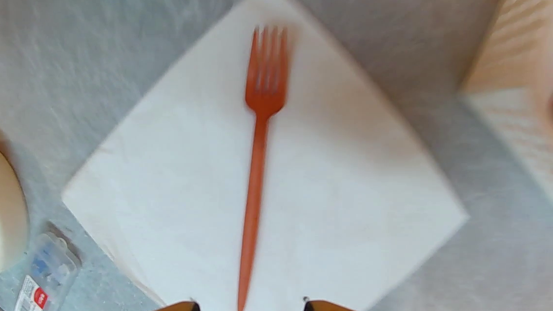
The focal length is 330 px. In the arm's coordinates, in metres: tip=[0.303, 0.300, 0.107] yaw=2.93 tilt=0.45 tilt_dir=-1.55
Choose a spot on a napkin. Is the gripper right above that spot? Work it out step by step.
Napkin: at (358, 204)
Spot straight below the gripper: (268, 218)
Gap right in the image ≈ 0.054 m
Gap up in the image ≈ 0.007 m
Image right, in the arm's axes = (cos(yaw), sin(yaw)) = (cos(2.93), sin(2.93)) = (-0.978, 0.210)
Image up, in the arm's axes = (-sin(yaw), cos(yaw)) = (-0.210, -0.978)
Move = gap right × image right + gap up × image up = 0.054 × (-0.978, 0.210) + 0.007 × (-0.210, -0.978) = (-0.054, 0.004) m
New position = tip + move = (0.303, 0.300) + (-0.054, 0.004) = (0.249, 0.304) m
Length of the move = √((-0.054)² + 0.004²) = 0.054 m
Lined up (within 0.02 m)? 0.054 ≥ 0.02, so no
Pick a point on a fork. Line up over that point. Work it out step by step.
Fork: at (267, 72)
Spot straight below the gripper: (268, 218)
Gap right in the image ≈ 0.001 m
Gap up in the image ≈ 0.083 m
Image right, in the arm's axes = (cos(yaw), sin(yaw)) = (cos(2.93), sin(2.93)) = (-0.978, 0.210)
Image up, in the arm's axes = (-sin(yaw), cos(yaw)) = (-0.210, -0.978)
Move = gap right × image right + gap up × image up = 0.001 × (-0.978, 0.210) + 0.083 × (-0.210, -0.978) = (-0.018, -0.081) m
New position = tip + move = (0.303, 0.300) + (-0.018, -0.081) = (0.285, 0.219) m
Length of the move = √((-0.018)² + (-0.081)²) = 0.083 m
Lined up before moving (within 0.02 m)? 0.083 ≥ 0.02, so no
